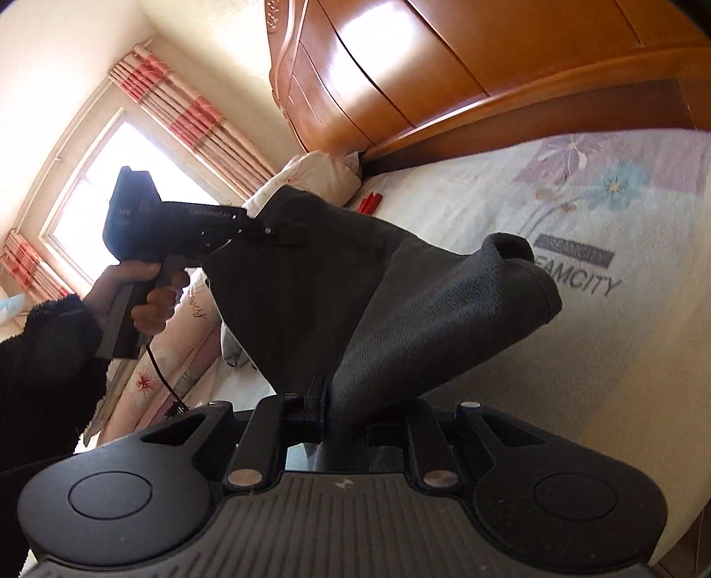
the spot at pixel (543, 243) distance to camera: 206 mm.
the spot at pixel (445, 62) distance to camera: 359 mm.
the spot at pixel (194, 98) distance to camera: 1953 mm.
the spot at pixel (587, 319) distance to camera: 147 mm.
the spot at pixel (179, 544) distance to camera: 36 mm.
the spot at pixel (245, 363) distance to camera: 603 mm.
